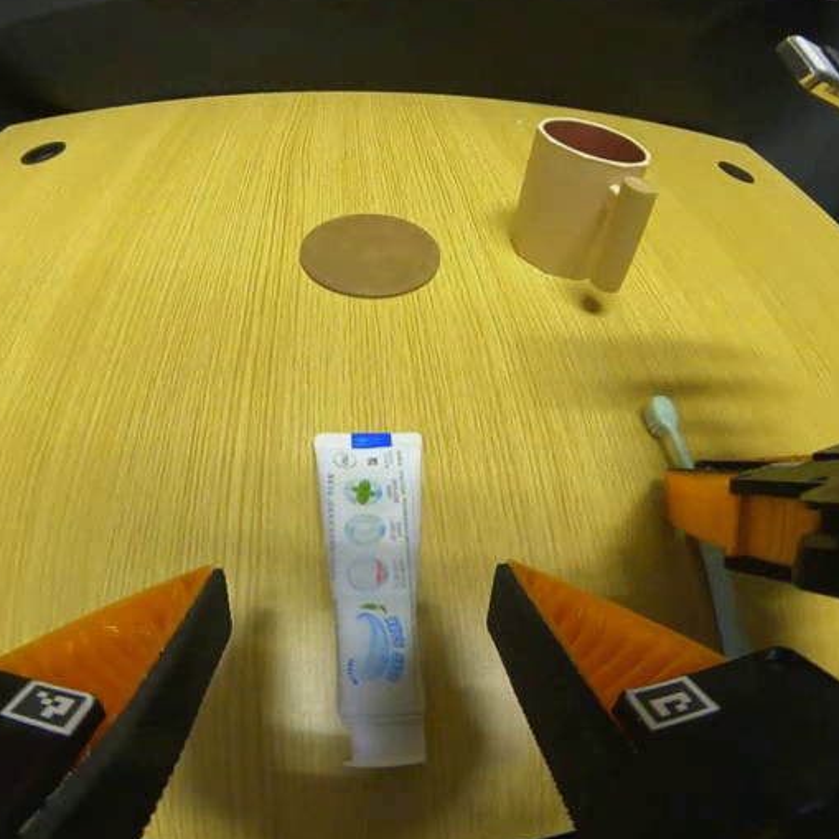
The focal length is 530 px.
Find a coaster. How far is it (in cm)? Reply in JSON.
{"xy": [370, 254], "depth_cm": 33.1}
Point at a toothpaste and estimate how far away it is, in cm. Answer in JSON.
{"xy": [371, 589], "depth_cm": 17.7}
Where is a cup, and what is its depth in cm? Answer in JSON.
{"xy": [581, 198], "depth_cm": 27.8}
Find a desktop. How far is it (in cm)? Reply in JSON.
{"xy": [7, 424], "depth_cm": 23.5}
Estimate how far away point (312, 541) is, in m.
0.21
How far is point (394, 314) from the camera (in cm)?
29.9
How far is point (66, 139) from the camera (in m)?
0.47
